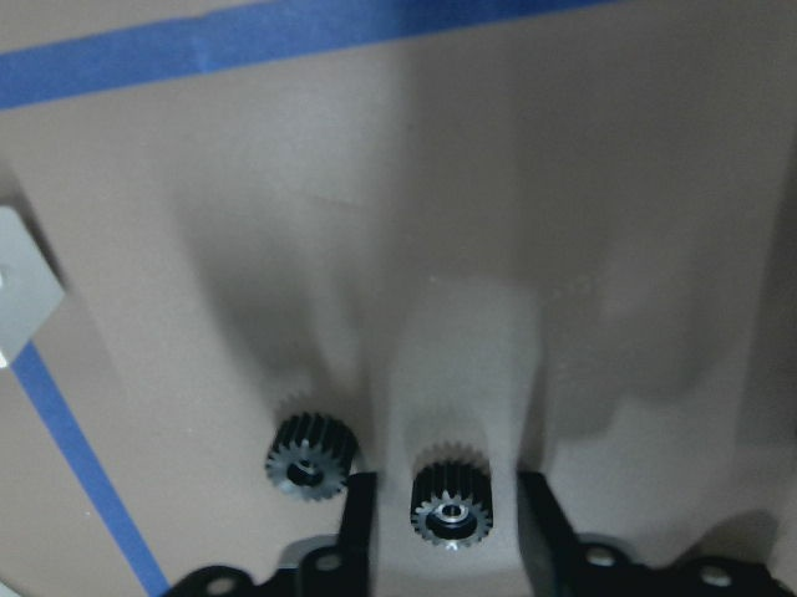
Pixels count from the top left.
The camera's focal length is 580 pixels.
Relative to the gripper's current aim, how far over and up or down is the small black toothed bearing gear seen at (314, 448)?
A) left 0.034m, down 0.023m B) right 0.034m, down 0.023m C) left 0.034m, up 0.023m D) right 0.034m, up 0.023m
C)
